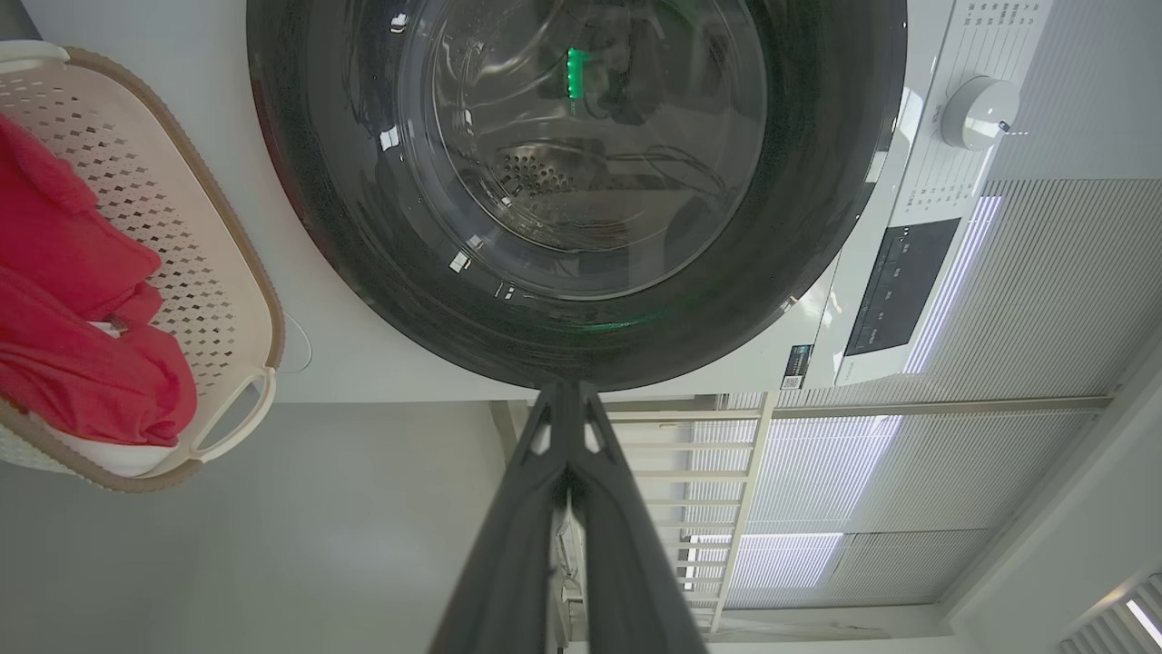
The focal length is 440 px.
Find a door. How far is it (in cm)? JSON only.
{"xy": [363, 272], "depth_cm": 40.7}
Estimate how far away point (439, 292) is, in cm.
42.6
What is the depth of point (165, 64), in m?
0.342
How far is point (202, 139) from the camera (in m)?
0.377
